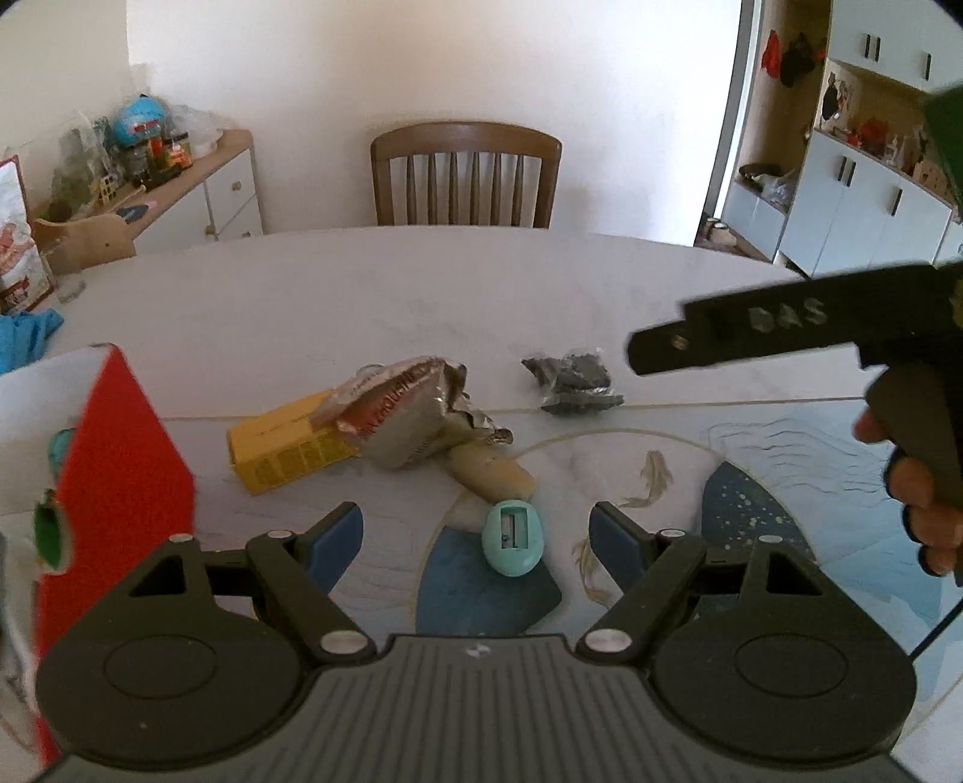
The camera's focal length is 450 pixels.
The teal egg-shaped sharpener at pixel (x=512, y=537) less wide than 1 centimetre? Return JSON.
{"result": false}

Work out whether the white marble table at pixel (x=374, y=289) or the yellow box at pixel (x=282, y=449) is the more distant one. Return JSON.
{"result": "white marble table"}

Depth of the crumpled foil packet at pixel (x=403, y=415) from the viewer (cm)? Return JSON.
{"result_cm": 21.6}

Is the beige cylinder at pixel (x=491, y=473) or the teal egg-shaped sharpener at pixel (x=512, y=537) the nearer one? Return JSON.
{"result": "teal egg-shaped sharpener"}

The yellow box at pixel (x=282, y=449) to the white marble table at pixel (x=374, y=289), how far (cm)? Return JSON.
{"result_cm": 21.3}

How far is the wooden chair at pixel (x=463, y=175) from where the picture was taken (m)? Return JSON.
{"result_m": 1.000}

